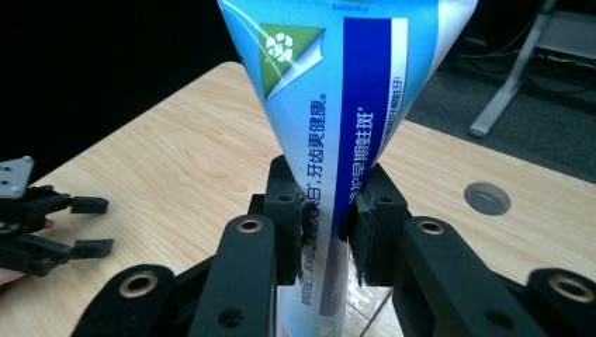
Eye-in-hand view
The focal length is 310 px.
Looking at the spot at pixel (581, 162) and the tube at (338, 127), the one further back is the spot at pixel (581, 162).
Looking at the spot at pixel (314, 205) and the spot at pixel (437, 82), the one further back is the spot at pixel (437, 82).
Looking at the spot at pixel (208, 129) and the spot at pixel (420, 44), the one further back is the spot at pixel (208, 129).
